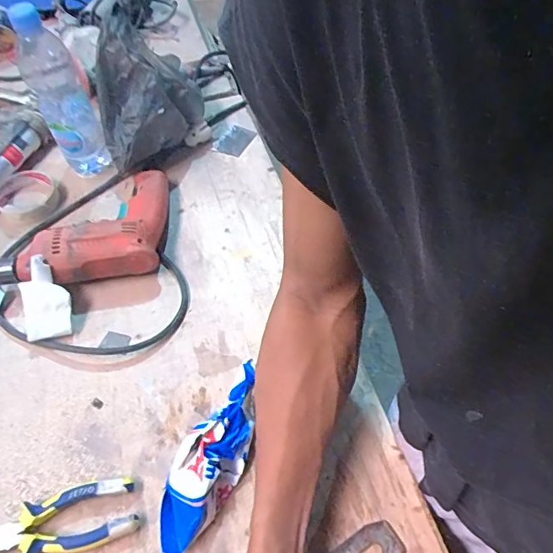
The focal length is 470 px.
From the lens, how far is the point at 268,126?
0.307 metres

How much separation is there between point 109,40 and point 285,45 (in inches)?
17.97

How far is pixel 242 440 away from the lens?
1.562 ft

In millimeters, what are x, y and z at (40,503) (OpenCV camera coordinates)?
(-230, 221, 466)

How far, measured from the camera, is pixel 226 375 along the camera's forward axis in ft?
1.779

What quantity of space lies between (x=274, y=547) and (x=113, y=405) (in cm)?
23.7

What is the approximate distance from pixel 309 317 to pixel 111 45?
1.528 feet

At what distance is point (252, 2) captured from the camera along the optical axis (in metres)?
0.271

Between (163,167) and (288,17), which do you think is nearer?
(288,17)

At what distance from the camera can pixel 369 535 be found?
45.6cm

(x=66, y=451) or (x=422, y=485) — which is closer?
(x=422, y=485)

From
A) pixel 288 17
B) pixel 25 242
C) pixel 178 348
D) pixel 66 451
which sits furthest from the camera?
pixel 25 242

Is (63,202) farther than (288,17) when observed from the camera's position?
Yes

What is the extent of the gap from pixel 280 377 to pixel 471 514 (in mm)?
206

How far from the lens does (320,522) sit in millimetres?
465

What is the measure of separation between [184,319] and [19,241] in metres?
0.259

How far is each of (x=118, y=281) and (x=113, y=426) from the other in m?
0.178

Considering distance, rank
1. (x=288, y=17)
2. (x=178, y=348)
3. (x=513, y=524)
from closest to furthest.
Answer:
(x=288, y=17) → (x=513, y=524) → (x=178, y=348)

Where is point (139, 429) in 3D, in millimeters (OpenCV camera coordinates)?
(-147, 164, 511)

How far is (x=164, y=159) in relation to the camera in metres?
0.704

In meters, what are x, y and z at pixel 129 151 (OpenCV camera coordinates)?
(-0.204, -0.174, 0.652)

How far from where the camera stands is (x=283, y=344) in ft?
1.408

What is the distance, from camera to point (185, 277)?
0.604 metres
